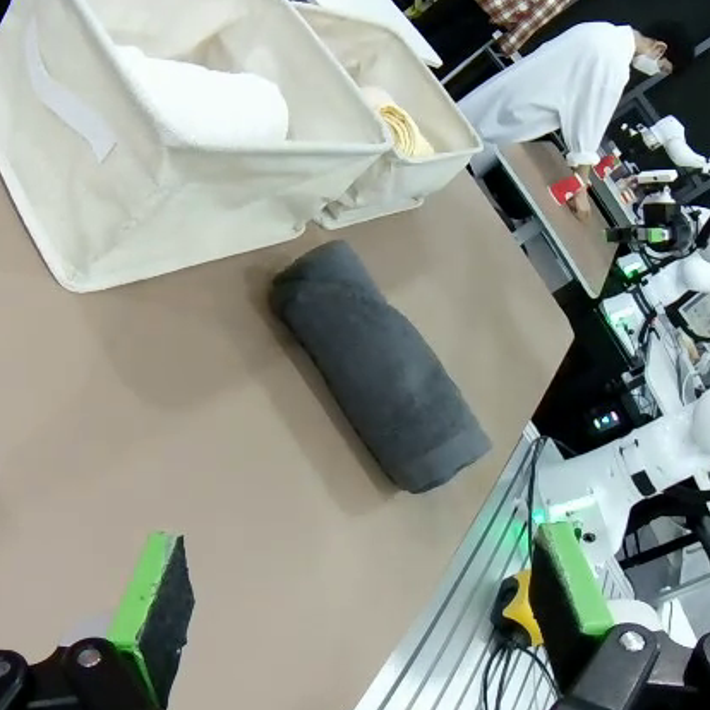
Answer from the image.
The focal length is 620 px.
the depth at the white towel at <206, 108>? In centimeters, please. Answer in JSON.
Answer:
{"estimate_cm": 43.9}
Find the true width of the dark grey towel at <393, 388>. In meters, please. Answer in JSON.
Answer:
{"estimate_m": 0.082}
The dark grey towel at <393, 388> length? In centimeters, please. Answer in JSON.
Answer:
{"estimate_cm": 20.5}
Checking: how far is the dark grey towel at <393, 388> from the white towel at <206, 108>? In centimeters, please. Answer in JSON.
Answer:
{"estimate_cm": 25.8}
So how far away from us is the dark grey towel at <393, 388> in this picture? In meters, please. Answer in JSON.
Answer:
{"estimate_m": 0.467}
